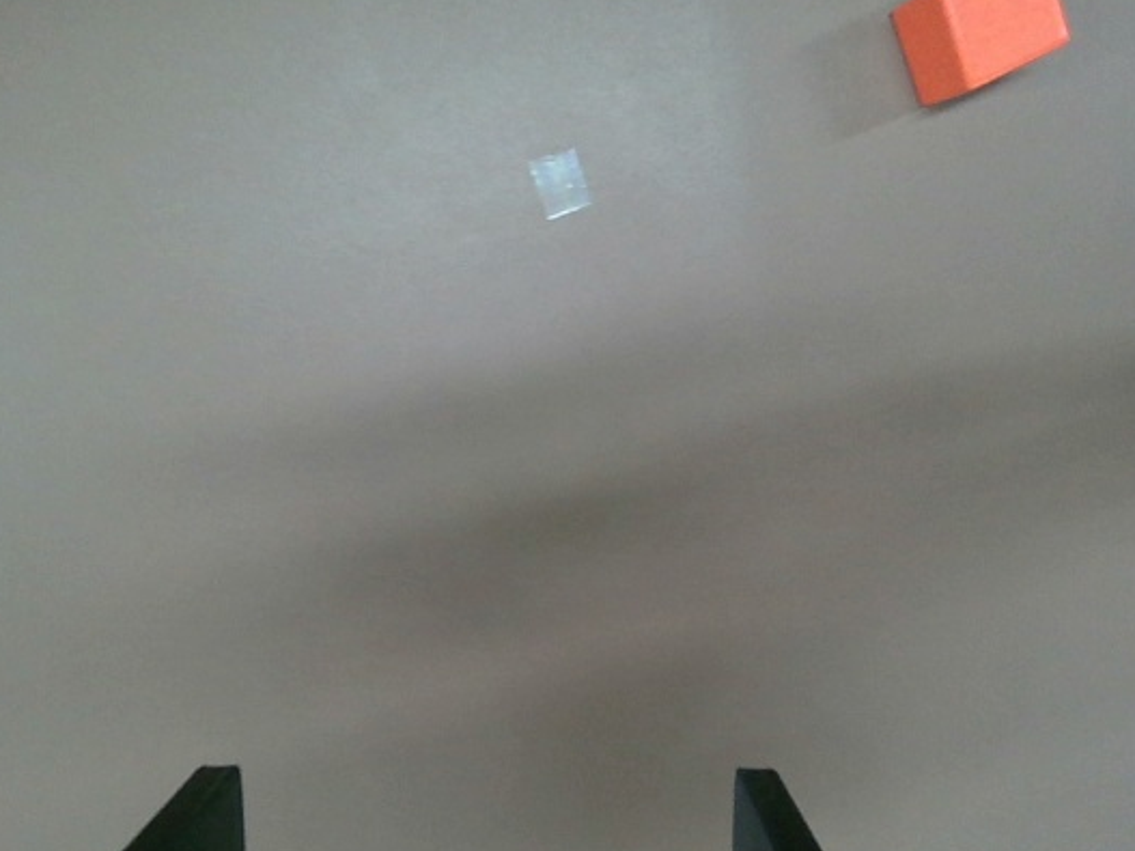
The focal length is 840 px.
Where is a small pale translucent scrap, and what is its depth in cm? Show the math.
Location: (558, 173)
Endpoints: (551, 156), (569, 211)
Apparent size = sqrt((569 - 551)**2 + (211 - 156)**2) = 58 px
True size ~ 2.9 cm
Depth = focal length * true size / apparent size = 840 * 2.9 / 58 = 42.0 cm
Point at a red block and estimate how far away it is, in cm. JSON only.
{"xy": [993, 16], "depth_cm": 37.2}
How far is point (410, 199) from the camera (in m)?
0.43
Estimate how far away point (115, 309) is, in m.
0.43
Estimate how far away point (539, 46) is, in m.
0.41
